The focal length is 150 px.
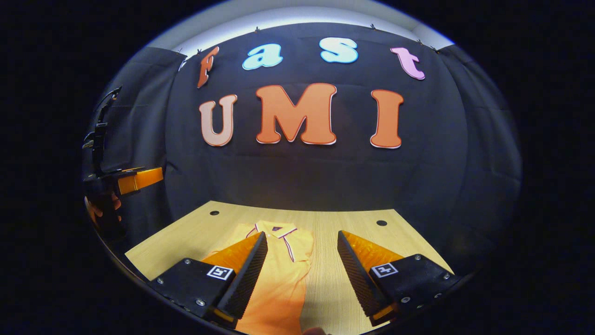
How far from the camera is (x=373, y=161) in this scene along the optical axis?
61.1 cm

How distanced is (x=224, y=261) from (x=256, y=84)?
2.453 ft

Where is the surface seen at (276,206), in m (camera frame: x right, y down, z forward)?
(-0.113, 0.208, 0.758)

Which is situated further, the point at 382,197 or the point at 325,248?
the point at 382,197

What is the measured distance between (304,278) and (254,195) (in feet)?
1.798

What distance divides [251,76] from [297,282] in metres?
0.918

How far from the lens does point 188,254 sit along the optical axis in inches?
12.46

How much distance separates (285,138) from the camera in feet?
2.087

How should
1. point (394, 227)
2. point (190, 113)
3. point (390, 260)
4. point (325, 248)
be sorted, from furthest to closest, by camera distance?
point (190, 113) > point (394, 227) > point (325, 248) > point (390, 260)

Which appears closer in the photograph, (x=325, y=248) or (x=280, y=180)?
(x=325, y=248)

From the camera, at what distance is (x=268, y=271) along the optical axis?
1.024 feet

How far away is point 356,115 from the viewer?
0.560 meters

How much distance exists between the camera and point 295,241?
1.521 feet

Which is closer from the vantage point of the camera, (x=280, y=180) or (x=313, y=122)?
(x=313, y=122)

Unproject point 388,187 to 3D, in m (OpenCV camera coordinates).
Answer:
(0.445, 0.090, 0.641)

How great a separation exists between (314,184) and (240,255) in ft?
1.985

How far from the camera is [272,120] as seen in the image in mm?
615

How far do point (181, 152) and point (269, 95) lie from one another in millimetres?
622

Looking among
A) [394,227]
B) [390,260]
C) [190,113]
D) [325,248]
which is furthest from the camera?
[190,113]

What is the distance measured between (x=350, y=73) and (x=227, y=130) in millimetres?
667

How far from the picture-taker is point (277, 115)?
605 millimetres

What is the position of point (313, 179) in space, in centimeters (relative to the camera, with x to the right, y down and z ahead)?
(6.7, 4.2, 68.1)

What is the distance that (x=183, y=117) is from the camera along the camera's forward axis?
0.639m
